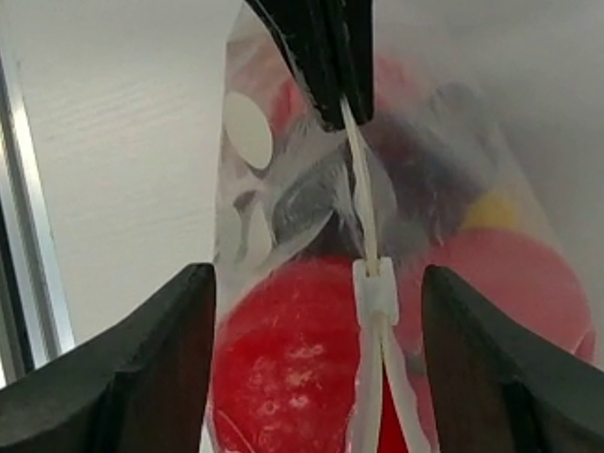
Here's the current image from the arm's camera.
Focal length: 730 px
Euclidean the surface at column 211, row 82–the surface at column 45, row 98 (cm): 10.0
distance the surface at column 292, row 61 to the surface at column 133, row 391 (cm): 8.5
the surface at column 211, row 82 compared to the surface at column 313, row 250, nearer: surface at column 313, row 250
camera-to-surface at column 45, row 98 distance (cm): 42.5
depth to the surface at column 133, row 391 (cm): 8.8
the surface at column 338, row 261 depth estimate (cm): 21.9
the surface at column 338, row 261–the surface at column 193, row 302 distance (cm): 10.0
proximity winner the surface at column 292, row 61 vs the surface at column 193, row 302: surface at column 193, row 302
